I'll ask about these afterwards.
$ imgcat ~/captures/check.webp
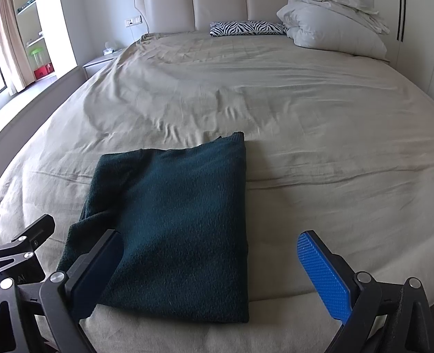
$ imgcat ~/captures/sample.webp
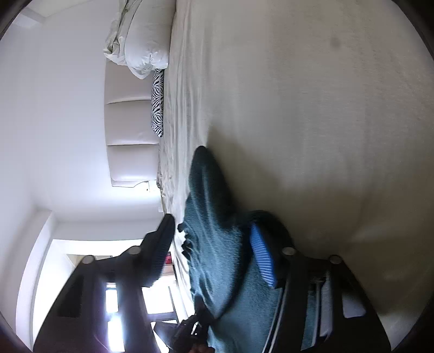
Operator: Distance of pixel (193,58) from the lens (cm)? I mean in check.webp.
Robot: 93.1 cm
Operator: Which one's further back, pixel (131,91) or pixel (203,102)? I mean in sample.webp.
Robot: pixel (131,91)
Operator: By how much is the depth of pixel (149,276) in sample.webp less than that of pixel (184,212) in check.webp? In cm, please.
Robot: 19.9 cm
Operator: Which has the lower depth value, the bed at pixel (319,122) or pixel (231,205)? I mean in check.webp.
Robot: pixel (231,205)
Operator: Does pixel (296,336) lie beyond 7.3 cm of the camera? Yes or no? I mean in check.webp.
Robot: yes
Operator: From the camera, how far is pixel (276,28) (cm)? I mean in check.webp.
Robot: 128.8 cm
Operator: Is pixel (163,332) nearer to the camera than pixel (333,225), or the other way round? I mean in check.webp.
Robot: pixel (163,332)
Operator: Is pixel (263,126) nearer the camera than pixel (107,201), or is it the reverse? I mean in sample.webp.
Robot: pixel (263,126)
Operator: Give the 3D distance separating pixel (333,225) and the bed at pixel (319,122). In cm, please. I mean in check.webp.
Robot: 28.9 cm
